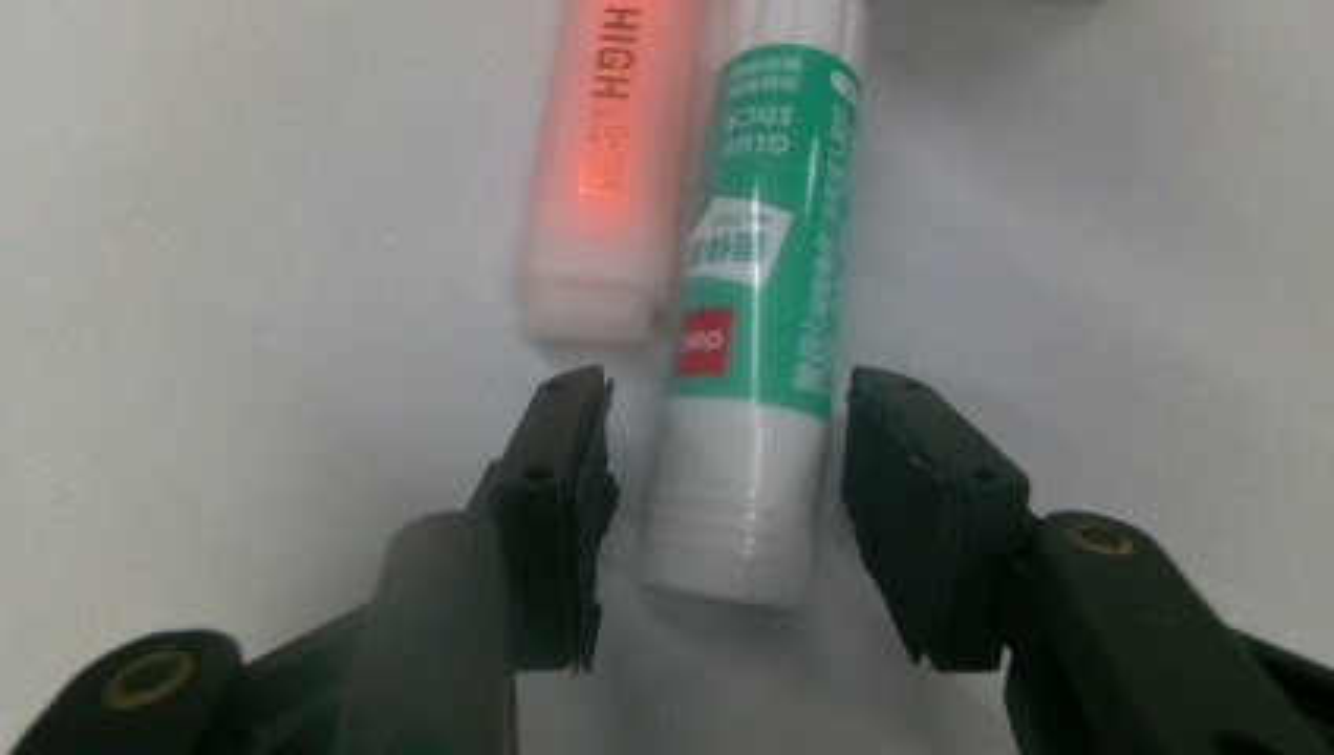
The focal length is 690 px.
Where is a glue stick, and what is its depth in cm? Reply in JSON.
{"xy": [756, 316], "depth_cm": 9.5}
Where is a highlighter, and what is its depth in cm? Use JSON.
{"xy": [608, 162], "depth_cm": 11.2}
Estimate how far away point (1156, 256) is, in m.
0.122
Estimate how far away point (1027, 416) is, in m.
0.116
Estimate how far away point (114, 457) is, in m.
0.118
